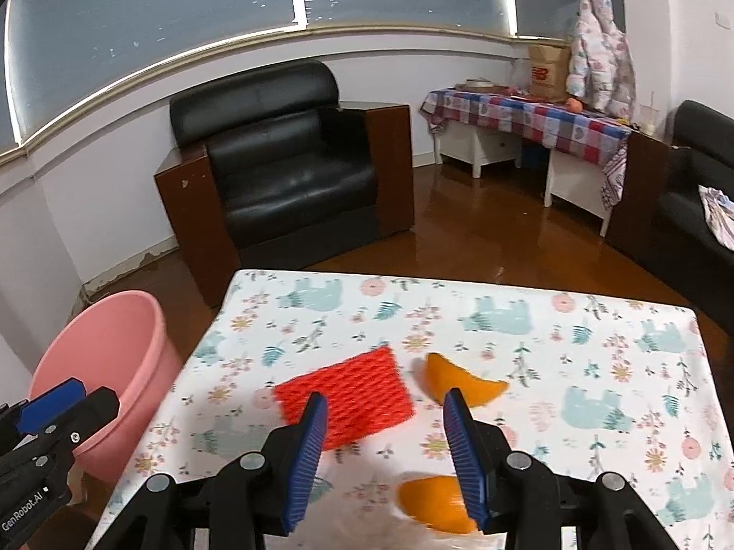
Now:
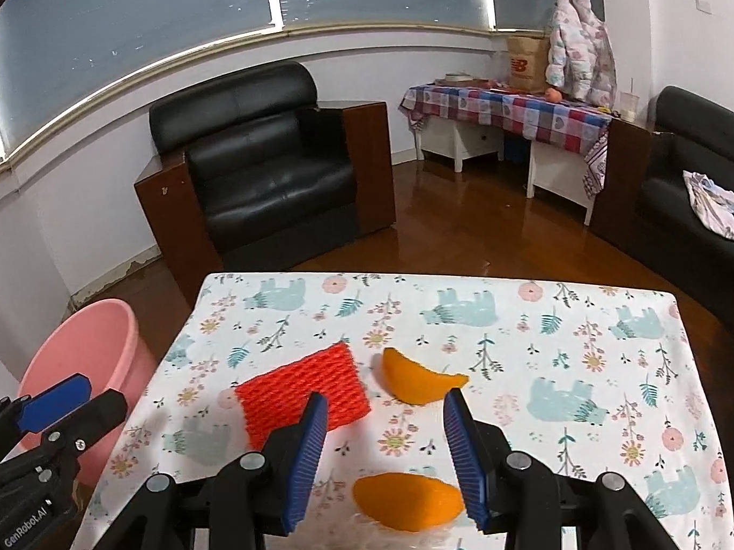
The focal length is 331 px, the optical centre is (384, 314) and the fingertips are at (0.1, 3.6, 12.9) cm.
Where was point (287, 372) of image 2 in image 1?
[328, 374]
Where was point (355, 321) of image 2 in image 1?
[394, 325]
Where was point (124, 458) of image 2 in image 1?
[149, 456]
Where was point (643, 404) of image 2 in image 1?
[665, 414]
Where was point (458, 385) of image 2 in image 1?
[497, 391]
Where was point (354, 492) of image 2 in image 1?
[397, 495]
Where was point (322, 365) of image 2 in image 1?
[366, 368]
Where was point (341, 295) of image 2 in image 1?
[379, 298]
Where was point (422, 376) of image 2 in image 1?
[468, 382]
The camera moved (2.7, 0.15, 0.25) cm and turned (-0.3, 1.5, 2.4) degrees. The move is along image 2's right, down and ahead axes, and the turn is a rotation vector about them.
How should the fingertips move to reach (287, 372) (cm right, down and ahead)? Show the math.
Same point in image 1: (328, 374)
Lens distortion: too large to triangulate
Estimated depth ≈ 23.3 cm
Right of the camera ≈ -7.2 cm
Down from the camera ≈ 4.3 cm
From the fingertips = (right, down, depth) - fingertips = (-7.2, 4.3, 23.3) - (0.1, 3.6, 12.9) = (-7.3, 0.7, 10.4) cm
Between the fingers? no
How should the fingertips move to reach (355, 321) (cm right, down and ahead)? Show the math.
Same point in image 1: (394, 325)
Lens distortion: small
Corrected for the turn = (394, 325) rotated by (0.3, -1.5, -2.4) degrees = (386, 323)
Disparity in x = 386 - 355 = 31 px
Pixels from centre = 386 - 384 = 2 px
Depth = (focal length * move right - pixels from centre * move ahead) / disparity = (331 * 2.7 - 2 * 0.25) / 31 = (893.7 - 0.5) / 31 = 893.2 / 31 = 28.8 cm
Right of the camera = (x - centre x) * depth / focal length = (355 - 384) * 28.8 / 331 = -2.5 cm
Down from the camera = (y - centre y) * depth / focal length = (321 - 314) * 28.8 / 331 = 0.6 cm
From the fingertips = (right, down, depth) - fingertips = (-2.5, 0.6, 28.8) - (0.1, 3.6, 12.9) = (-2.6, -3.0, 15.9) cm
Between the fingers? no
